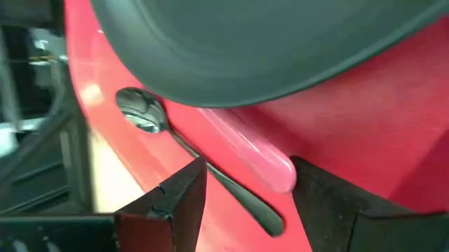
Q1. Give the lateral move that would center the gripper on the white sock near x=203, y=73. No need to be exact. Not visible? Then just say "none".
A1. none

